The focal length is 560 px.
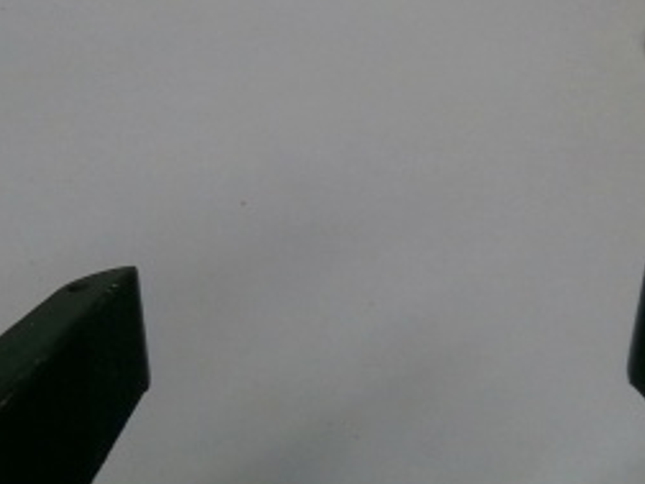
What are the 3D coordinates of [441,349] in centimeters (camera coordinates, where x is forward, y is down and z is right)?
(16.7, 3.3, 3.6)

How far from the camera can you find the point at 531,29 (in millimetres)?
303

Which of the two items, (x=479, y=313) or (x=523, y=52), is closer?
(x=479, y=313)

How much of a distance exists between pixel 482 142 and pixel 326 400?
0.444ft

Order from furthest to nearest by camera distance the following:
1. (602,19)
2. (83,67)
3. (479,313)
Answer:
(602,19), (83,67), (479,313)

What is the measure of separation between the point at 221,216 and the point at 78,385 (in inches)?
4.95

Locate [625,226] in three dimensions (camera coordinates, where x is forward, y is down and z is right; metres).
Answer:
(0.206, -0.006, 0.114)

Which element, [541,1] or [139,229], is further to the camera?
[541,1]

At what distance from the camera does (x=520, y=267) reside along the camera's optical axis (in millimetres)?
190

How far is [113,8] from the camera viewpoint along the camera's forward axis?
0.284 meters

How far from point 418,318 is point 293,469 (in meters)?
0.061

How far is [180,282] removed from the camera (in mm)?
177

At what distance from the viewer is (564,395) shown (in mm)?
159

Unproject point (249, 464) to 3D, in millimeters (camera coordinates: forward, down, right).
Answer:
(141, 57, -19)

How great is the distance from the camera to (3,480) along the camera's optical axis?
60 millimetres

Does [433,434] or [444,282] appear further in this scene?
[444,282]

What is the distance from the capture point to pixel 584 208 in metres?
0.211

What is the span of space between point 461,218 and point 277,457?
0.357 feet

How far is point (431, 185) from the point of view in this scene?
0.214m

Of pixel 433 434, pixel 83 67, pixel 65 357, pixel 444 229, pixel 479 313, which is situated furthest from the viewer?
pixel 83 67

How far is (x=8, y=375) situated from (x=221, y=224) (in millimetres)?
133

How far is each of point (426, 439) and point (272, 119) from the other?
14.4 centimetres

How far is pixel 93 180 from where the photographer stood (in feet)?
0.670
